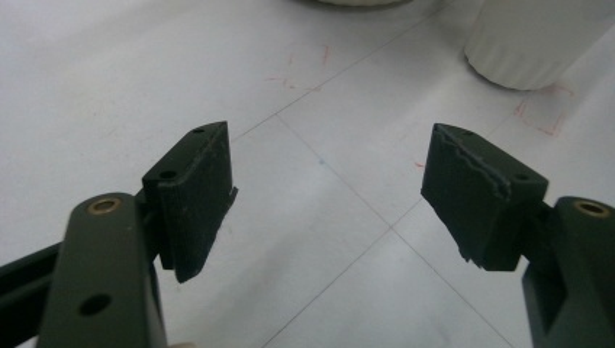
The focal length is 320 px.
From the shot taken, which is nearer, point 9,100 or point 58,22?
point 9,100

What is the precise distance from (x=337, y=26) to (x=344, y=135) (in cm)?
9.6

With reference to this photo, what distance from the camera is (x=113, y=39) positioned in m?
0.215

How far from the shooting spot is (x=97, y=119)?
0.182 m

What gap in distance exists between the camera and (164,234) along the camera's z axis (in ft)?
0.278

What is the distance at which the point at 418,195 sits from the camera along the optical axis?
16.5 centimetres

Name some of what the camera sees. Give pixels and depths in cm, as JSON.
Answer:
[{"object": "ribbed cup", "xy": [533, 44], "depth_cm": 16.9}]

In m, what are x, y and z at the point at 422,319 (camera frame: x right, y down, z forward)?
(0.050, 0.063, 0.136)

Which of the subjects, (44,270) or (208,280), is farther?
(208,280)

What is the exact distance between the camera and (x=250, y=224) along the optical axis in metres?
0.155

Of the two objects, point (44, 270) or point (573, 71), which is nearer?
point (44, 270)

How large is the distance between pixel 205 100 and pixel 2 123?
113 mm

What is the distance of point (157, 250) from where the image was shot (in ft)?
0.277

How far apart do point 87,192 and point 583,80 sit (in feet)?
1.006

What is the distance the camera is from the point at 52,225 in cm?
15.1

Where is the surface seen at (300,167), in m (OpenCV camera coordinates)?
(-0.004, -0.004, 0.172)

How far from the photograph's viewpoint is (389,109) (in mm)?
193

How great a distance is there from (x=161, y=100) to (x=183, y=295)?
11.6 centimetres
